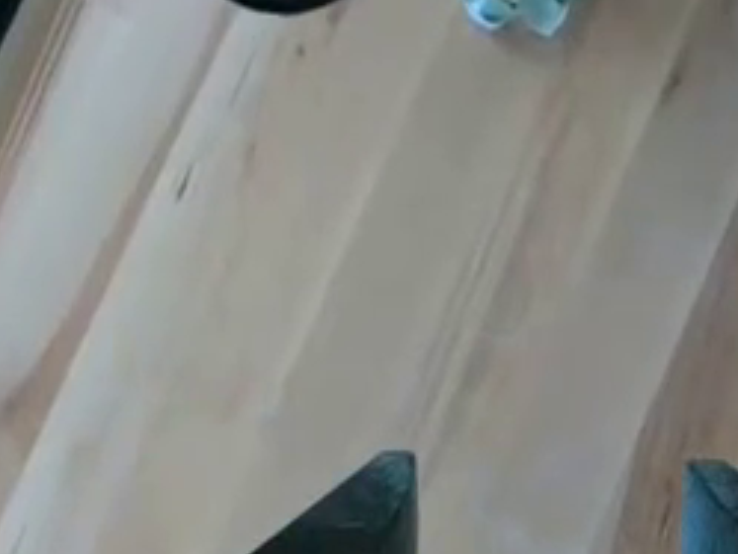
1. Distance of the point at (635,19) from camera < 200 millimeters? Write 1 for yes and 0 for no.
0
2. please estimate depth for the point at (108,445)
403 millimeters
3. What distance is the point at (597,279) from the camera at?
367 millimeters
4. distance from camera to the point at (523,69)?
391 millimeters
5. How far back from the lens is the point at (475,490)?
362 millimeters
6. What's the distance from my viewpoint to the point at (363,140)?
402 millimeters
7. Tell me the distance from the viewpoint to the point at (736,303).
352 millimeters
